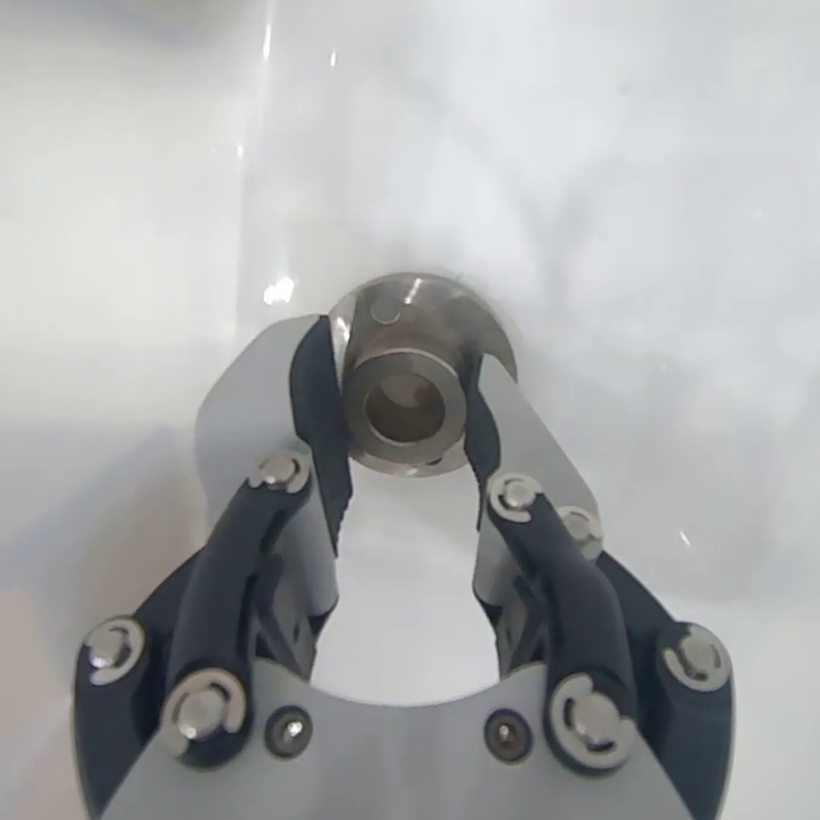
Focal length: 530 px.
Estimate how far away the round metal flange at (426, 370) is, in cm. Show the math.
Real size ~ 5.1 cm
Endpoints: (411, 272), (443, 471)
Apparent size = sqrt((443 - 411)**2 + (471 - 272)**2) = 202 px
Distance = focal length * real size / apparent size = 530 * 5.1 / 202 = 13.4 cm
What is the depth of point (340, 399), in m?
0.128
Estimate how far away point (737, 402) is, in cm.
13.6
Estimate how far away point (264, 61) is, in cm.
11.8
